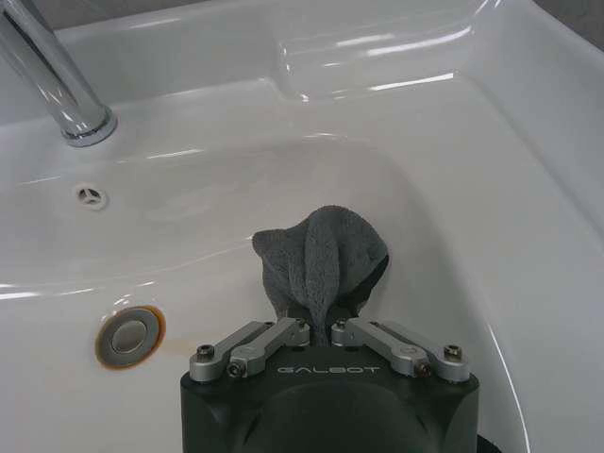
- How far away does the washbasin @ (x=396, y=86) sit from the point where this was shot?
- Its depth is about 32.6 centimetres.
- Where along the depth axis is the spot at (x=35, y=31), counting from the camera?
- It's 27.2 centimetres away.
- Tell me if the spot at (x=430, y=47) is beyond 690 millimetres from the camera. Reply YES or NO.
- NO
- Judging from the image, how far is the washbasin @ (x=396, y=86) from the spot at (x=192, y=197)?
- About 20.9 centimetres.
